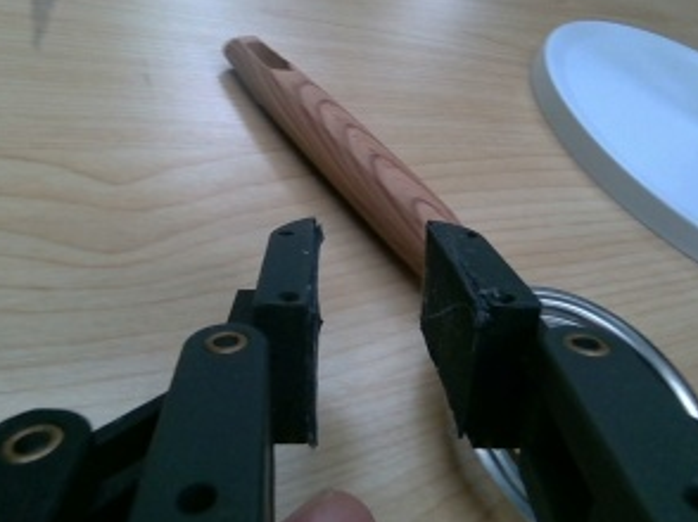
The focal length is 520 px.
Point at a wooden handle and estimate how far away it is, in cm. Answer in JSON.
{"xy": [340, 150], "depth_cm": 15.9}
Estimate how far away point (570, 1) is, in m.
0.36
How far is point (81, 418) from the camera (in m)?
0.06
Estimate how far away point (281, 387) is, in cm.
8.1
